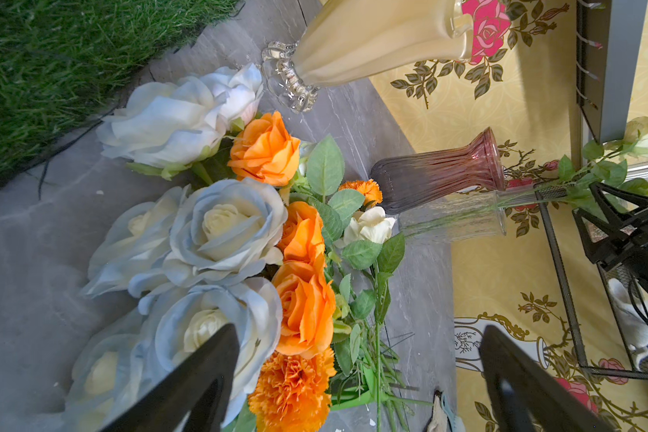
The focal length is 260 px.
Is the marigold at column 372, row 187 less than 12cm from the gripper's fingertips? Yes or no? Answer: No
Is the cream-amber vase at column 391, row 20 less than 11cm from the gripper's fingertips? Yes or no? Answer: No
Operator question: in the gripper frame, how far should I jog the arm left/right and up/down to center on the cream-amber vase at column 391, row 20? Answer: 3.3cm to the right; 11.1cm up
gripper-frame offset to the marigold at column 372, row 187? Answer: 2.5cm to the right; 7.2cm down; 26.4cm forward
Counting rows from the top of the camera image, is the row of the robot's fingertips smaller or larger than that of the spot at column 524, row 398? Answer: Smaller
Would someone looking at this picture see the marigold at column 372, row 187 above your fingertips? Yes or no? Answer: Yes
